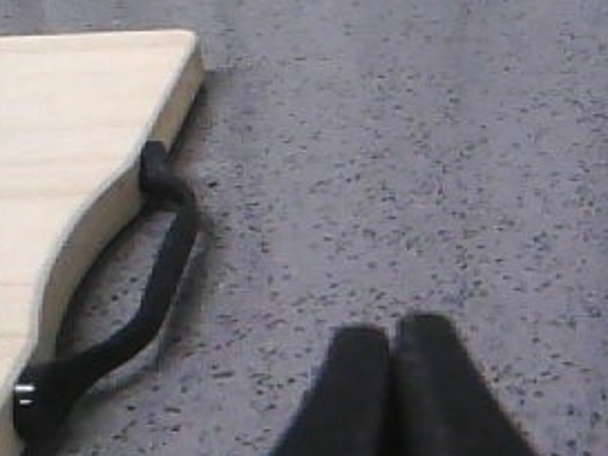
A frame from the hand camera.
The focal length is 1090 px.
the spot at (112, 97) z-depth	34.6 centimeters
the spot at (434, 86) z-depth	37.1 centimeters
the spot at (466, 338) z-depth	25.4 centimeters
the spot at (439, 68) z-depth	38.4 centimeters
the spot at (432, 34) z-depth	41.1 centimeters
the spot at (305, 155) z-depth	33.9 centimeters
